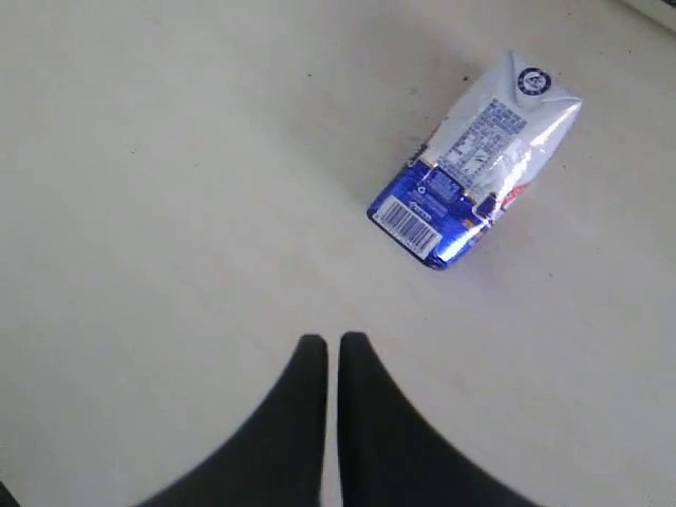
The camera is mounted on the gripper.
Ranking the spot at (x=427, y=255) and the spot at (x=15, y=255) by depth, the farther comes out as the spot at (x=15, y=255).
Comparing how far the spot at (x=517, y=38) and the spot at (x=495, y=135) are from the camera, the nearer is the spot at (x=495, y=135).
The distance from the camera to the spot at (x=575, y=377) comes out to 26 centimeters.
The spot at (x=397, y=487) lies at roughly 6 centimeters from the camera.
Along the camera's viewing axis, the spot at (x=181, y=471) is 31 centimeters out.
